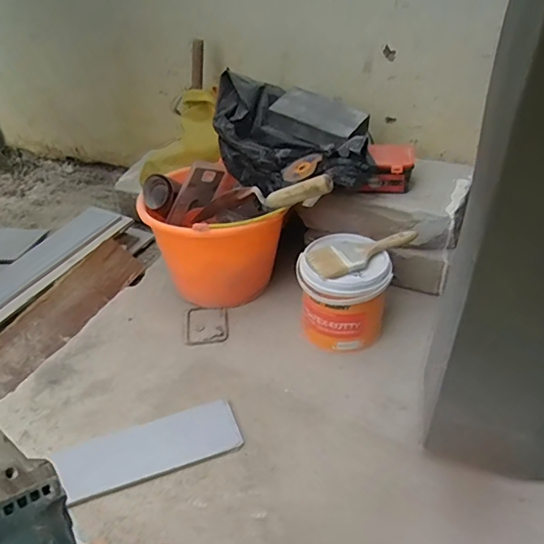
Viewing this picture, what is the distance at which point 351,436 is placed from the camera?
0.803m

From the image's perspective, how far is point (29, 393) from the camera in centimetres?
88.9

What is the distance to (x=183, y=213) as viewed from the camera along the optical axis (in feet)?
3.618

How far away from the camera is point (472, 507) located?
0.695m

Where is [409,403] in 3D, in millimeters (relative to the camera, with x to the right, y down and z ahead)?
(230, 219, 845)

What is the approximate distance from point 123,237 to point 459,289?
83.3 centimetres

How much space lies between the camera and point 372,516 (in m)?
0.693

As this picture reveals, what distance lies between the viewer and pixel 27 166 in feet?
5.791

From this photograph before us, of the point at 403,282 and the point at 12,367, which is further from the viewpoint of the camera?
the point at 403,282

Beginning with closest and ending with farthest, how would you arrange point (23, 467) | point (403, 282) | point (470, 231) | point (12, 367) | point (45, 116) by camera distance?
point (23, 467) < point (470, 231) < point (12, 367) < point (403, 282) < point (45, 116)

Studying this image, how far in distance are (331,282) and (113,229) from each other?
0.591 metres

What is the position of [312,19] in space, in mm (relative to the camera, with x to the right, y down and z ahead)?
(85, -534, 1069)

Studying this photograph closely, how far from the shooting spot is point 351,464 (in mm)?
763

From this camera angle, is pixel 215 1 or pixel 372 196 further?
pixel 215 1

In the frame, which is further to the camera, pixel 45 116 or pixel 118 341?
pixel 45 116

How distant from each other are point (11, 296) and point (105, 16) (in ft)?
2.483

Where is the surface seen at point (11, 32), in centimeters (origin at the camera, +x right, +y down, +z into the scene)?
(-73.2, -67.5, 141.6)

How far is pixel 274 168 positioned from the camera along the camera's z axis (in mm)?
1010

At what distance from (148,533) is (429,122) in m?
0.929

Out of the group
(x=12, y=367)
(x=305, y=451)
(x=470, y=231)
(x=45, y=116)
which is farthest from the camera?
(x=45, y=116)

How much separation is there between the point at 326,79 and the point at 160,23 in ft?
1.469

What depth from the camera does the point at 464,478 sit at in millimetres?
728

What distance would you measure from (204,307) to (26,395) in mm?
363
